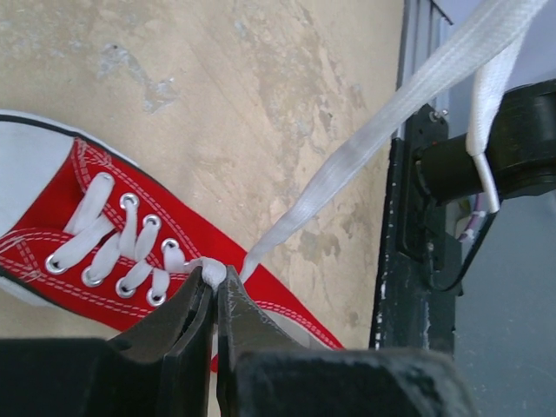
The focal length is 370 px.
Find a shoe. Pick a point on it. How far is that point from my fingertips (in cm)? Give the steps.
Where the fingertips would meet: pixel (216, 275), depth ≈ 14.8 cm
Shoe: pixel (69, 229), depth ≈ 17.3 cm
Forward = object depth - fingertip depth = 17.3 - 14.8 = 2.5 cm
Right of the fingertips ≈ -7.0 cm
Down from the fingertips ≈ -1.7 cm
Straight-line distance = sqrt(forward^2 + right^2 + down^2) = sqrt(2.5^2 + (-7.0)^2 + (-1.7)^2) = 7.6 cm
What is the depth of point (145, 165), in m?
0.246
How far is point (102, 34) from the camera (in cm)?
24.9
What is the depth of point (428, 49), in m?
0.503
